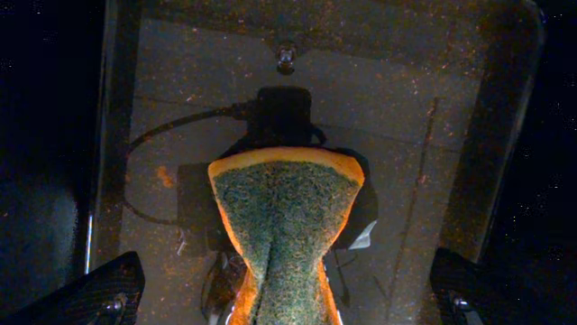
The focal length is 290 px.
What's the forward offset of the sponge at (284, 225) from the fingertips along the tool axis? Approximately 0.9 cm.
